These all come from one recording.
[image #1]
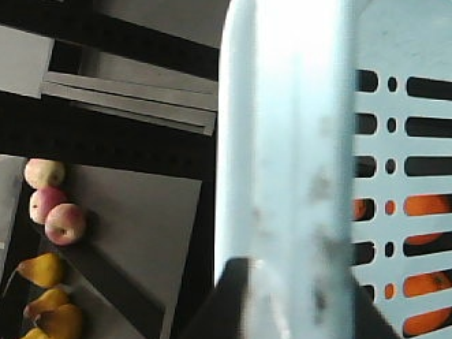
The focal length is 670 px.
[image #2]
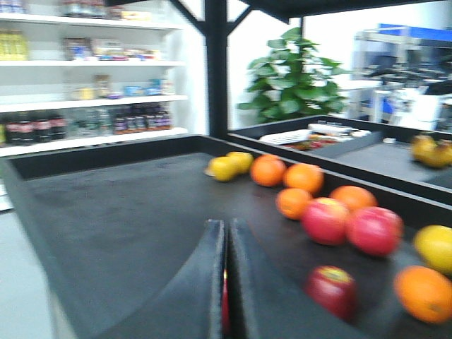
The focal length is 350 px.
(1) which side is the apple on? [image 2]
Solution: right
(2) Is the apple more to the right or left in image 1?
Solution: left
